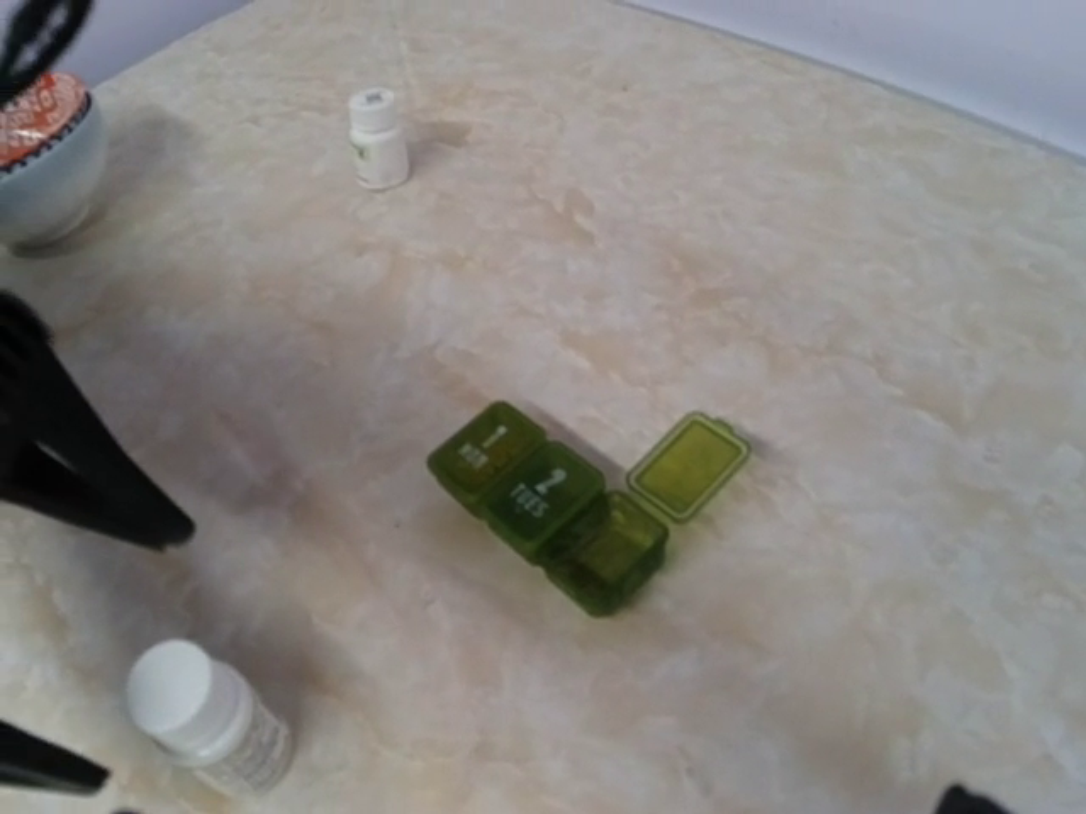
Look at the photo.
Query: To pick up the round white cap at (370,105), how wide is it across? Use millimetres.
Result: It measures about 25 mm.
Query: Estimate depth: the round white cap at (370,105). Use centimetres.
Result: I'd say 44 cm.
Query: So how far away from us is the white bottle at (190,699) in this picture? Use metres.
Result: 0.23 m.
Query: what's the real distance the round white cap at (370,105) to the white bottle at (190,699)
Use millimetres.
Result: About 323 mm, straight-line.
